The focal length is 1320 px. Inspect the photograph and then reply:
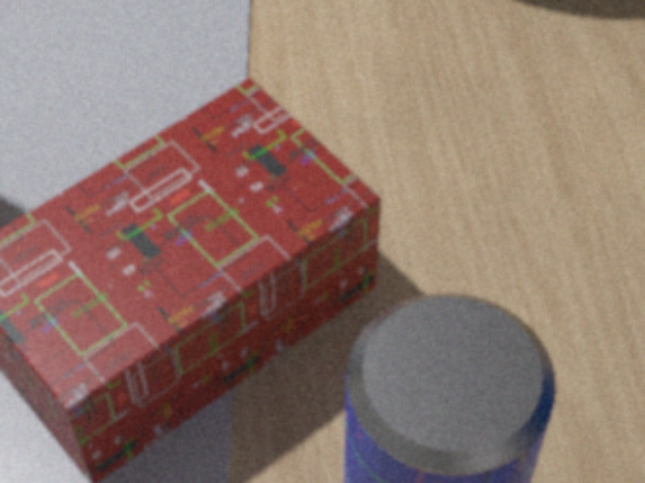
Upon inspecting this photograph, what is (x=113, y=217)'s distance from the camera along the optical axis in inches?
17.88

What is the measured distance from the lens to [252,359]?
1.554 feet

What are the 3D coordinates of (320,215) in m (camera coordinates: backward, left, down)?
(-0.454, 0.001, -0.009)

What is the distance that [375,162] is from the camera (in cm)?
54.4

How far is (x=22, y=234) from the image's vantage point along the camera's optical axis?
45.0 centimetres

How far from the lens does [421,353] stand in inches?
13.18

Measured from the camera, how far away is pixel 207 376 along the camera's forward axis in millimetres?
459

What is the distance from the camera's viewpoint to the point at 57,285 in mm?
438

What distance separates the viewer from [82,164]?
54.2 cm

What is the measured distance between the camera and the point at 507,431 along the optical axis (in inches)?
12.67
